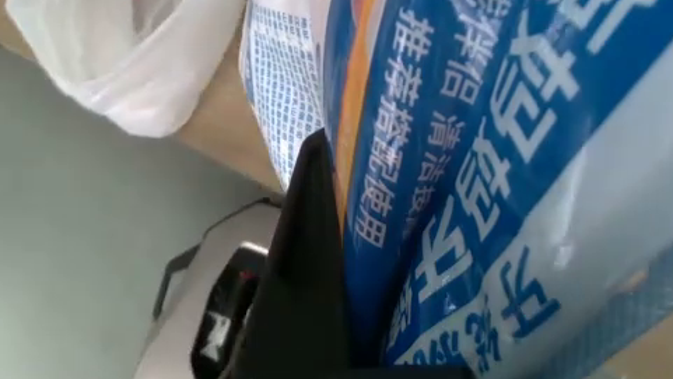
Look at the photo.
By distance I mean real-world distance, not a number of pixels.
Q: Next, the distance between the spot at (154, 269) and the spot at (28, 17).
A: I get 102.6 cm.
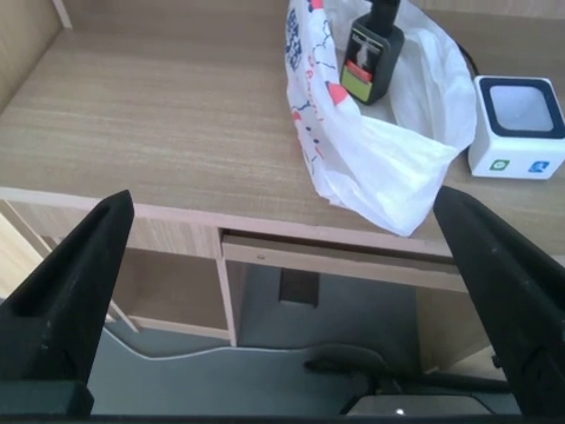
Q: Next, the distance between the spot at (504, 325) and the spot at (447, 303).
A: I get 93.1 cm.
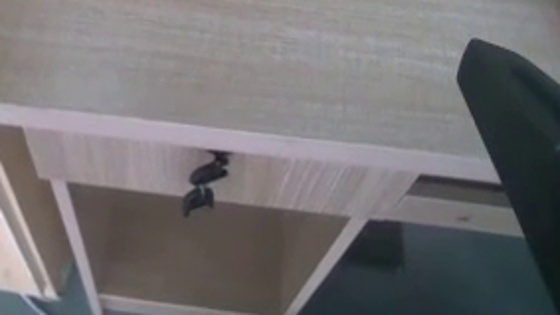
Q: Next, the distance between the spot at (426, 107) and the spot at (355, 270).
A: I get 74.2 cm.
